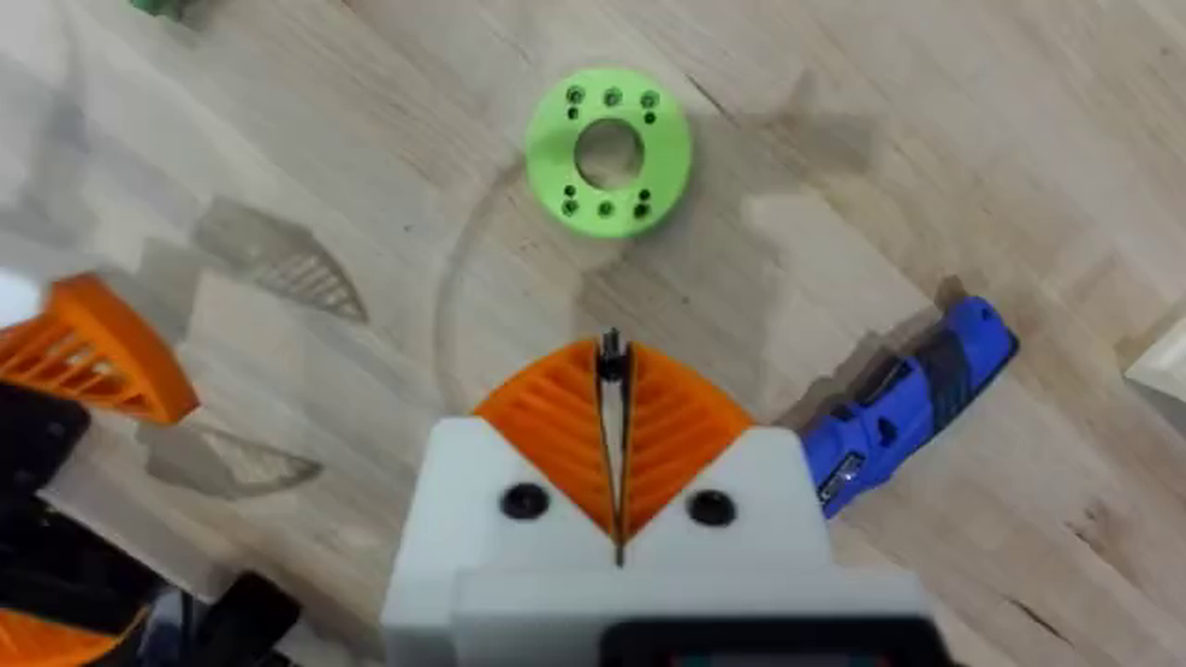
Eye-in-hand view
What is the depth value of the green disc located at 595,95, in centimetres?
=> 34.8
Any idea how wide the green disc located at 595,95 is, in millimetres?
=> 87
